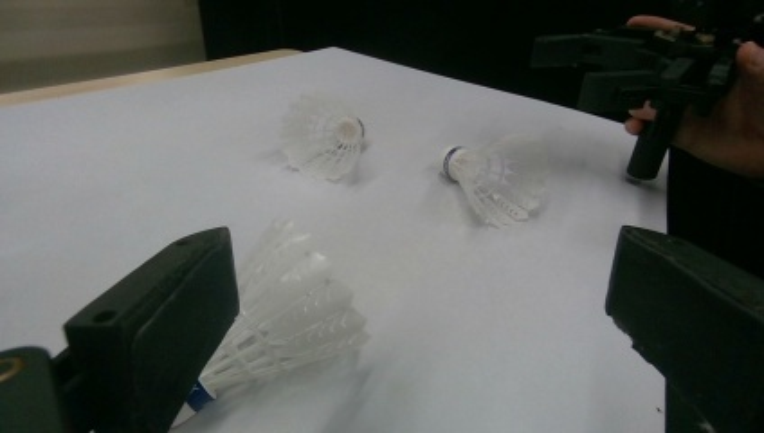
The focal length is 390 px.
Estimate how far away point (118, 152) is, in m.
0.294
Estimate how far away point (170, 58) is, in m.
1.323
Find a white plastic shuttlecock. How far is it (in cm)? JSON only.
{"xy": [500, 172], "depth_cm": 26.9}
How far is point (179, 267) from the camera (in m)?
0.069
